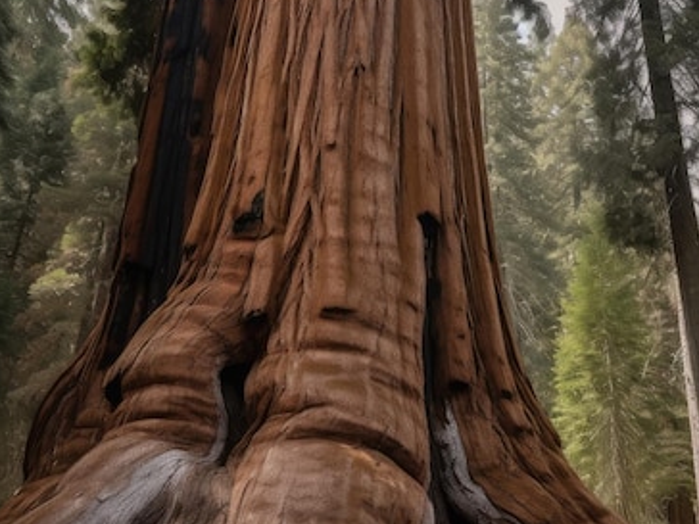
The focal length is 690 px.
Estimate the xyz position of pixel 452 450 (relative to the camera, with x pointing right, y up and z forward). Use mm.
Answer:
(485, -888, 3195)

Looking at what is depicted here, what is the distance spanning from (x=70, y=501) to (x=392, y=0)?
3241 millimetres

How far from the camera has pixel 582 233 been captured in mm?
18218

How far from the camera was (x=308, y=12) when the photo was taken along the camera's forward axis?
4.10 m

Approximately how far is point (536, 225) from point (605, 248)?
771 centimetres

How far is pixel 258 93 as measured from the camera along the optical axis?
3962 mm

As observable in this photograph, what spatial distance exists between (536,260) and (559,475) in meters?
20.9

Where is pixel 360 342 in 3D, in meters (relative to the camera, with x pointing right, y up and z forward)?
(0.05, -0.35, 2.99)

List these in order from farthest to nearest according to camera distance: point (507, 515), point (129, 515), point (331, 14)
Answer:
point (331, 14), point (507, 515), point (129, 515)

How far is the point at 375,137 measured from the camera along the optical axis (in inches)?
145

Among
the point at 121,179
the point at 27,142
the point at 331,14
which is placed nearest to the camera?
the point at 331,14

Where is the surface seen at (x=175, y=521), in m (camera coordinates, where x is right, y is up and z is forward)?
(-0.62, -0.93, 2.45)

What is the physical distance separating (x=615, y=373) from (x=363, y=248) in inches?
589

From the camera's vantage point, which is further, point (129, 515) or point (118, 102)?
point (118, 102)

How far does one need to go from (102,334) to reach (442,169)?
2.26 meters

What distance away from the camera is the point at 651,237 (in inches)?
390

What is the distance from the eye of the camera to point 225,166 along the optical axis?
4033 mm

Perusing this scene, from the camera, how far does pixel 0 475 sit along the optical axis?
17.4m

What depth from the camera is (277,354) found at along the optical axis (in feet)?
9.88

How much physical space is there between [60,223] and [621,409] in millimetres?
15530

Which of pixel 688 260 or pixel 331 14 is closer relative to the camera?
pixel 331 14

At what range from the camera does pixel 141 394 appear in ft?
9.67

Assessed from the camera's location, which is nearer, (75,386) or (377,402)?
(377,402)
